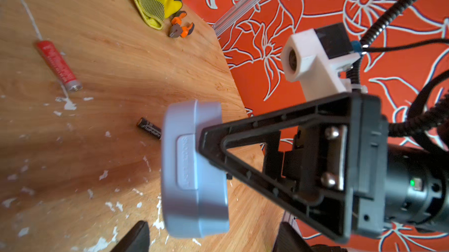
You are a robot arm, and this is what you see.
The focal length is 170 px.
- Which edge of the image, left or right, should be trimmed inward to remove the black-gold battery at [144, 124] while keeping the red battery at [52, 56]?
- right
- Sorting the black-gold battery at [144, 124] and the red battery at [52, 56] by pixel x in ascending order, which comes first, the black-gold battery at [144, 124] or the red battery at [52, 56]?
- the red battery
